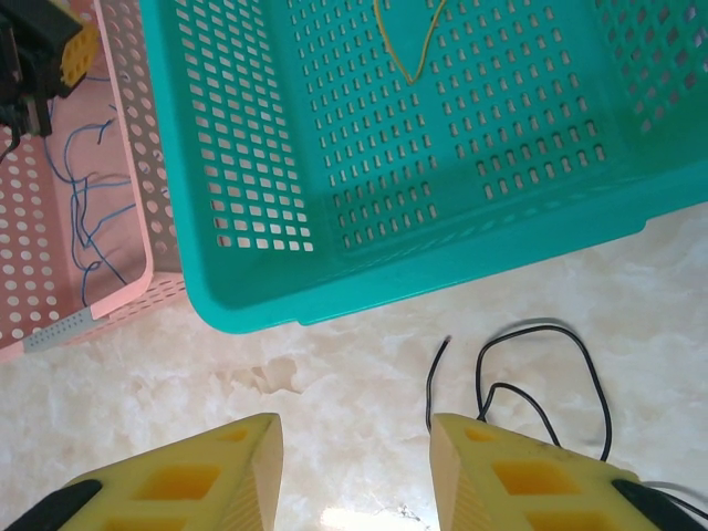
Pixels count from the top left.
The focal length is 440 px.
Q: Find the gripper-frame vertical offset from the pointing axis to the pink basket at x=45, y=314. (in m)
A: Shift 0.137 metres down.
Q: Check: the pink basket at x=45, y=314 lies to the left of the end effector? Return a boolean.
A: true
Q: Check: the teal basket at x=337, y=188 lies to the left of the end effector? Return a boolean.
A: true
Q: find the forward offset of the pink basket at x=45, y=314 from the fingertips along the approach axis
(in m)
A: About 0.272 metres, forward only.
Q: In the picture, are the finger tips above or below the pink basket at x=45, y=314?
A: In the picture, the finger tips are below the pink basket at x=45, y=314.
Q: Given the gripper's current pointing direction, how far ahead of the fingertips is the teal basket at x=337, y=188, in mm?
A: The teal basket at x=337, y=188 is 232 millimetres ahead.
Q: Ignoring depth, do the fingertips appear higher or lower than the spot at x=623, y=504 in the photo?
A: The fingertips are higher in the photo.
